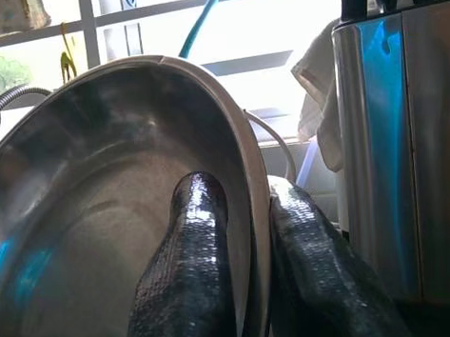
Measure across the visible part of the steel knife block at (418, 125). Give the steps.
Real span: about 22.4 cm
Edge pixels: (413, 8), (427, 302)
Span in the image = sqrt((427 - 413)^2 + (302 - 8)^2) = 294 px
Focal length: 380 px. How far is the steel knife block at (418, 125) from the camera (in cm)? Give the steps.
Distance from the camera = focal length * real span / span in the image = 380 * 22.4 / 294 = 29.0 cm
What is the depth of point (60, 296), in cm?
18.0
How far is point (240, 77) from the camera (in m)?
0.590
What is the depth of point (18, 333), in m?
0.184
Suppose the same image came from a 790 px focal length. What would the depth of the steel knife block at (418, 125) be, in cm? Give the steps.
Distance from the camera = focal length * real span / span in the image = 790 * 22.4 / 294 = 60.2 cm
